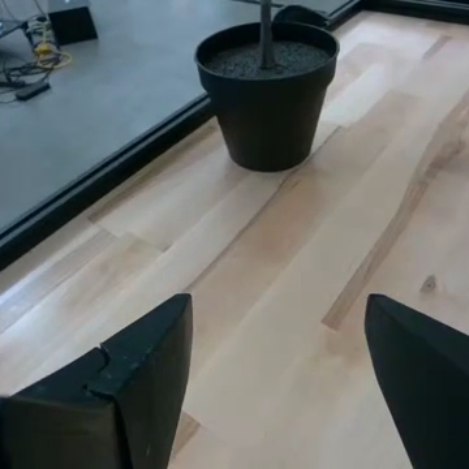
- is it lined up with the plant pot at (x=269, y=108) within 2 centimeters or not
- No
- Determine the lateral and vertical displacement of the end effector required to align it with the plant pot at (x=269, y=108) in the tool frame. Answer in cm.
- Go 1.0 centimeters right and 3.8 centimeters up.
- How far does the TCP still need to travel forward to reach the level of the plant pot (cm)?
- It's 25.0 centimeters.
